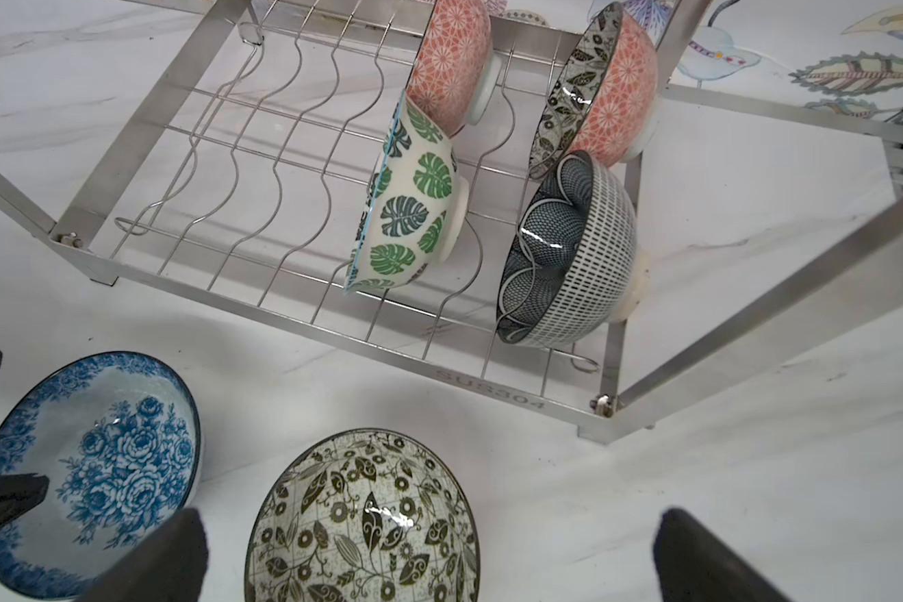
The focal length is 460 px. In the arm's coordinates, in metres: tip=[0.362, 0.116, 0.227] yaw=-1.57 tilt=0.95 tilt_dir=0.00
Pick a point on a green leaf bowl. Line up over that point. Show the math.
Green leaf bowl: pixel (404, 203)
Spot straight below the gripper: (422, 531)
Offset right in the image ~ -0.009 m
Offset up in the image ~ 0.140 m
Image right, in the arm's axes = (cos(yaw), sin(yaw)) = (cos(-1.57), sin(-1.57)) = (0.001, -1.000)
Image up, in the arm's axes = (-sin(yaw), cos(yaw)) = (1.000, 0.001)
Move = offset right * image right + offset up * image up = -0.009 * (0.001, -1.000) + 0.140 * (1.000, 0.001) = (0.140, 0.009) m
Goal = tip + move = (0.362, 0.116) + (0.140, 0.009) = (0.502, 0.125) m
Length of the move = sqrt(0.140**2 + 0.009**2) = 0.140 m
Lined up before moving (within 0.02 m)? 0.140 >= 0.02, so no
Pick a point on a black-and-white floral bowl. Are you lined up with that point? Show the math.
Black-and-white floral bowl: pixel (361, 566)
Spot straight below the gripper: (422, 531)
Offset right in the image ~ -0.036 m
Offset up in the image ~ -0.017 m
Image right, in the arm's axes = (cos(yaw), sin(yaw)) = (cos(-1.57), sin(-1.57)) = (0.001, -1.000)
Image up, in the arm's axes = (-sin(yaw), cos(yaw)) = (1.000, 0.001)
Move = offset right * image right + offset up * image up = -0.036 * (0.001, -1.000) + (-0.017) * (1.000, 0.001) = (-0.017, 0.036) m
Goal = tip + move = (0.362, 0.116) + (-0.017, 0.036) = (0.345, 0.152) m
Length of the move = sqrt((-0.017)**2 + 0.036**2) = 0.040 m
Lined up (within 0.02 m)? 0.040 >= 0.02, so no
